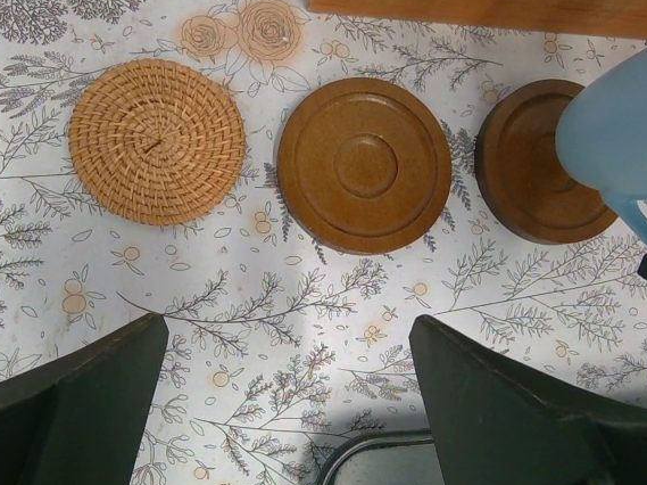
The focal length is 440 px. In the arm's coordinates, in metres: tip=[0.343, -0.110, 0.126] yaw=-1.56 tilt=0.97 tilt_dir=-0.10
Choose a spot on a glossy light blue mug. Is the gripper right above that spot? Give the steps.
Glossy light blue mug: at (607, 133)
Where the gripper would land: (260, 315)
Error right in the picture ≈ 0.165 m
Error up in the picture ≈ 0.090 m
Picture right, in the arm's axes = (cos(yaw), sin(yaw)) = (cos(-1.56), sin(-1.56)) = (0.011, -1.000)
Picture up, in the arm's axes = (-sin(yaw), cos(yaw)) = (1.000, 0.011)
Move = error right × picture right + error up × picture up = 0.165 × (0.011, -1.000) + 0.090 × (1.000, 0.011) = (0.092, -0.164) m
New position = tip + move = (0.343, -0.110) + (0.092, -0.164) = (0.435, -0.274) m
Length of the move = √(0.092² + (-0.164)²) = 0.188 m
Lined up (within 0.02 m)? 0.188 ≥ 0.02, so no
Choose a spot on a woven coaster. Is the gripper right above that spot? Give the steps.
Woven coaster: at (157, 136)
Where the gripper would land: (260, 315)
Error right in the picture ≈ -0.061 m
Error up in the picture ≈ 0.104 m
Picture right, in the arm's axes = (cos(yaw), sin(yaw)) = (cos(-1.56), sin(-1.56)) = (0.011, -1.000)
Picture up, in the arm's axes = (-sin(yaw), cos(yaw)) = (1.000, 0.011)
Move = error right × picture right + error up × picture up = -0.061 × (0.011, -1.000) + 0.104 × (1.000, 0.011) = (0.103, 0.062) m
New position = tip + move = (0.343, -0.110) + (0.103, 0.062) = (0.446, -0.048) m
Length of the move = √(0.103² + 0.062²) = 0.120 m
Lined up (within 0.02 m)? 0.120 ≥ 0.02, so no
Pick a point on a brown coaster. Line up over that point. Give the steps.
Brown coaster: at (365, 167)
Where the gripper would land: (260, 315)
Error right in the picture ≈ 0.064 m
Error up in the picture ≈ 0.090 m
Picture right, in the arm's axes = (cos(yaw), sin(yaw)) = (cos(-1.56), sin(-1.56)) = (0.011, -1.000)
Picture up, in the arm's axes = (-sin(yaw), cos(yaw)) = (1.000, 0.011)
Move = error right × picture right + error up × picture up = 0.064 × (0.011, -1.000) + 0.090 × (1.000, 0.011) = (0.091, -0.063) m
New position = tip + move = (0.343, -0.110) + (0.091, -0.063) = (0.434, -0.173) m
Length of the move = √(0.091² + (-0.063)²) = 0.111 m
Already lined up (within 0.02 m)? 0.111 ≥ 0.02, so no
